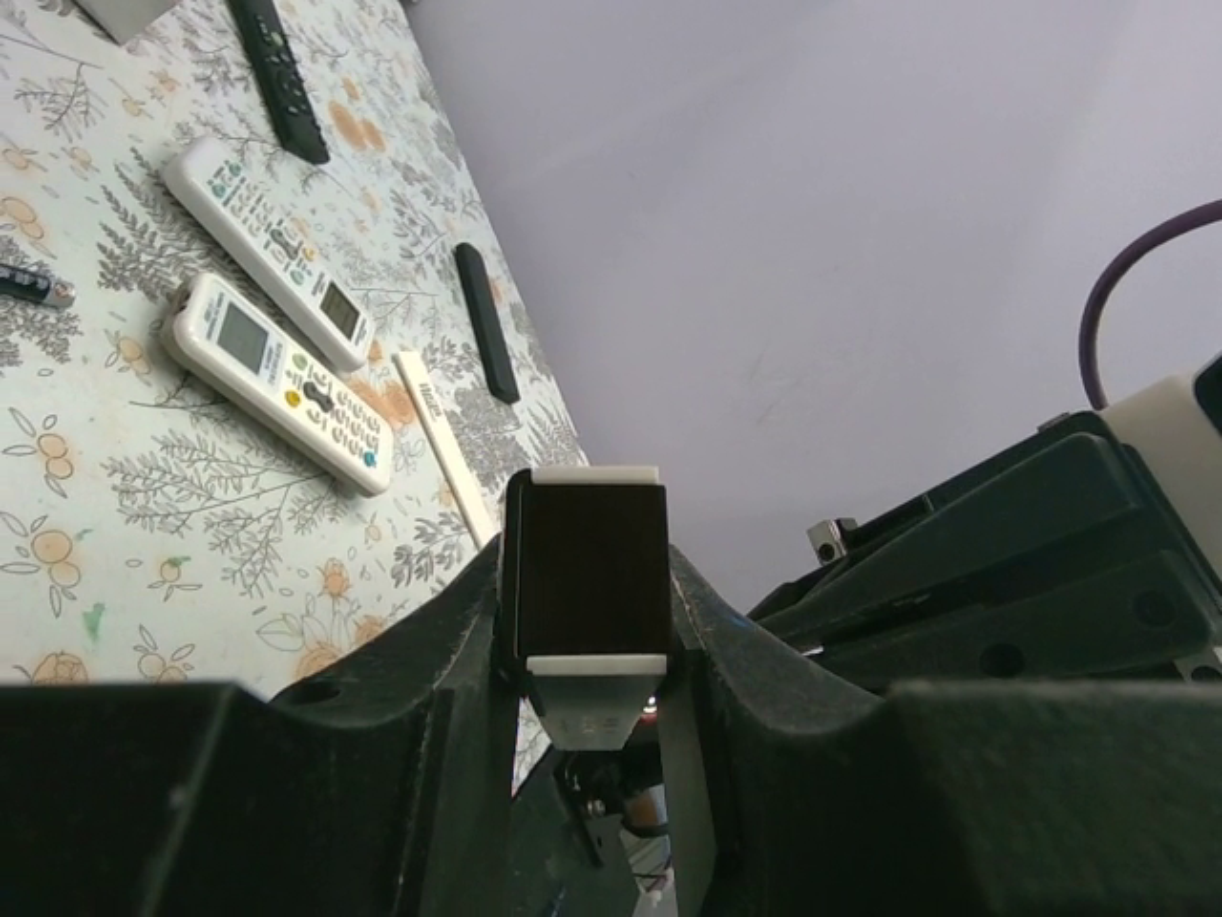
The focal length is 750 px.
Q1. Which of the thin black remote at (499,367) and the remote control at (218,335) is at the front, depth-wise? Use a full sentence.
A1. Between the thin black remote at (499,367) and the remote control at (218,335), the lens is nearest to the remote control.

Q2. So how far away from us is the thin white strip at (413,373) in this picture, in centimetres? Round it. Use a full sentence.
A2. From where the picture was taken, the thin white strip at (413,373) is about 50 centimetres away.

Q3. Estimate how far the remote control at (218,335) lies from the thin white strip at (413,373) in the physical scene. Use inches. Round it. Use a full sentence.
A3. A string stretched from the thin white strip at (413,373) to the remote control at (218,335) would measure 8 inches.

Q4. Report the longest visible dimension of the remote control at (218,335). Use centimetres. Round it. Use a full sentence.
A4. End to end, the remote control at (218,335) spans about 13 centimetres.

